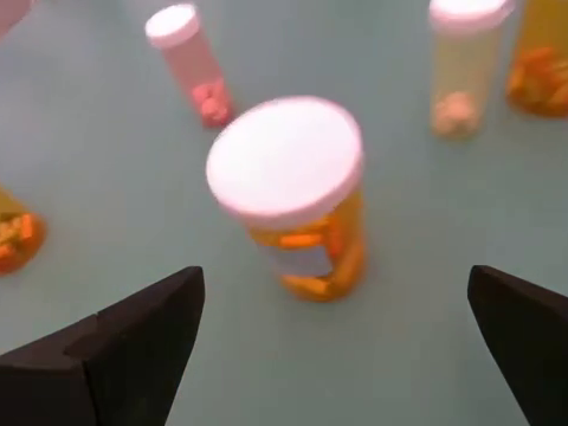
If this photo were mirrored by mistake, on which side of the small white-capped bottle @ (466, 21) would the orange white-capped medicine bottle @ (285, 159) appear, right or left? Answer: right
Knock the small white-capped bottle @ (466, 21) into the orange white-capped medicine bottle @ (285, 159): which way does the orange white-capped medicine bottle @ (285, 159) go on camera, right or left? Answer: left
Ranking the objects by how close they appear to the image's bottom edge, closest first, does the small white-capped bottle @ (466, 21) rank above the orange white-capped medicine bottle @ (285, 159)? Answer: no
